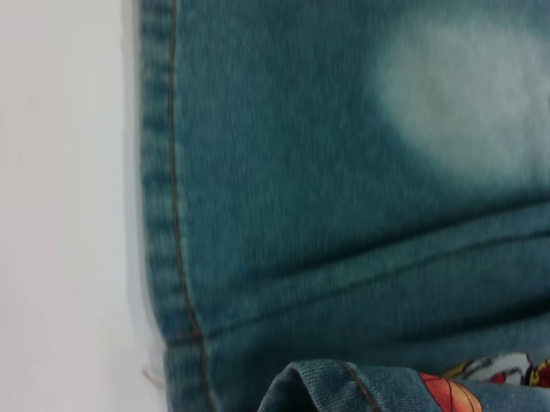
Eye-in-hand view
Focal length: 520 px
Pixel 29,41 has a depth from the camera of 21 centimetres.
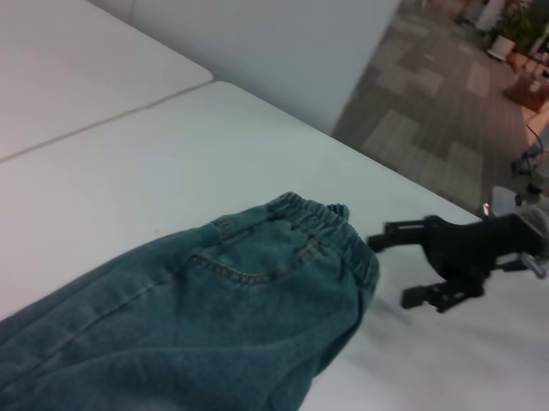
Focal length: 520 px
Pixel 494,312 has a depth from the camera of 56 centimetres.
